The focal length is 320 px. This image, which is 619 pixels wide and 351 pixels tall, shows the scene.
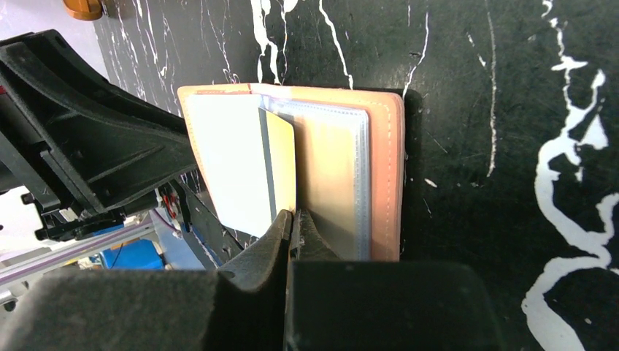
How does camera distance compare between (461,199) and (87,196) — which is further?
(87,196)

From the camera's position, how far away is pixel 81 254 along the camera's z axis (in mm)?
708

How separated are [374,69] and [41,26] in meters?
0.71

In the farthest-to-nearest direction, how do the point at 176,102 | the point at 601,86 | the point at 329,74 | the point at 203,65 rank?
the point at 176,102 → the point at 203,65 → the point at 329,74 → the point at 601,86

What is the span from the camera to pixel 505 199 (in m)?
0.09

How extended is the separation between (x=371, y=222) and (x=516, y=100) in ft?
0.22

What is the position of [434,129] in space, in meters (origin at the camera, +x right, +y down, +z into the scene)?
(0.038, -0.015, 0.096)

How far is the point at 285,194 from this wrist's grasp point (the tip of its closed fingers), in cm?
1.8

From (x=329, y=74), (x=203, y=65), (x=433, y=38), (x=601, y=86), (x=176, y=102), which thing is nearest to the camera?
(x=601, y=86)

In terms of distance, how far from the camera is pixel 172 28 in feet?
0.81

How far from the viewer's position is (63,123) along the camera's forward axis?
0.577ft

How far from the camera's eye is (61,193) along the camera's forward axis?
0.19 metres

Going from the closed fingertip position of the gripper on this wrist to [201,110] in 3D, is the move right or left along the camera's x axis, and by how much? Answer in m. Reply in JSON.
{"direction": "left", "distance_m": 0.060}

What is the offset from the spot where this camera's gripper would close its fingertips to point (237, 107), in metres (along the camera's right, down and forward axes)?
(-0.032, -0.057, 0.024)

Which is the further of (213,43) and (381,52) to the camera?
(213,43)

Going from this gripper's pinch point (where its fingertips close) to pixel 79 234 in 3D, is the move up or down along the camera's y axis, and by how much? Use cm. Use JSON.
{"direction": "down", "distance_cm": 5.2}

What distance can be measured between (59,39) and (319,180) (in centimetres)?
19.0

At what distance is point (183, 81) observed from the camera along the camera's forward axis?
0.865 ft

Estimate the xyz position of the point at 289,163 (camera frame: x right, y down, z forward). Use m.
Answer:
(-0.010, -0.007, 0.152)

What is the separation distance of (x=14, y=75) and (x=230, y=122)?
0.352ft

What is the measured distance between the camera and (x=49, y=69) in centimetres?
16.8

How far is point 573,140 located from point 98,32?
662 mm

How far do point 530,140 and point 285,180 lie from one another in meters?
0.11

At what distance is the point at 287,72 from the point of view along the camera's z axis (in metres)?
0.15

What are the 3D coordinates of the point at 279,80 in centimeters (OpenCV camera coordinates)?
(-1.5, -4.7, 15.3)

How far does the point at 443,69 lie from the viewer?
0.09m

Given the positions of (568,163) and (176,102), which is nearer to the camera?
(568,163)
